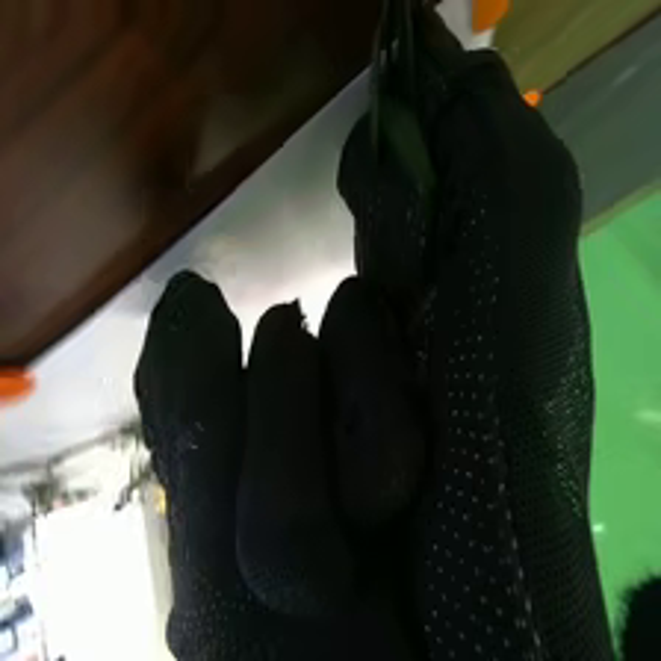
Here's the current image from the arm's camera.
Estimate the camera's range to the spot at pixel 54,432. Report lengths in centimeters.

14.9 cm

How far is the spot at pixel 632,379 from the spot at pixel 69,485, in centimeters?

142.8 cm

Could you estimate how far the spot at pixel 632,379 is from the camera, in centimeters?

107.1 cm

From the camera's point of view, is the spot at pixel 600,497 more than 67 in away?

no

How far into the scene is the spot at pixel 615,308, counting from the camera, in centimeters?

109.1 cm

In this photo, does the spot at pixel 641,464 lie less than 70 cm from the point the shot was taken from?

no

